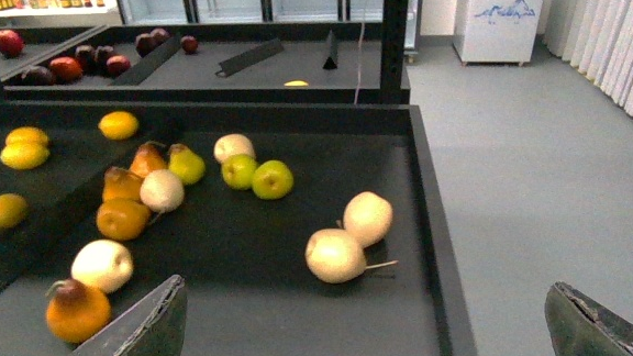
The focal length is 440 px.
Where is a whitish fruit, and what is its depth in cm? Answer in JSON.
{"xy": [103, 265], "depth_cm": 63.0}
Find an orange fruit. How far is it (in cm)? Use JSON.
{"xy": [78, 310], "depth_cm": 54.4}
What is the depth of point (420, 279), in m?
0.642
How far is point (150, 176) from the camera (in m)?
0.816
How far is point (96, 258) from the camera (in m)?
0.635
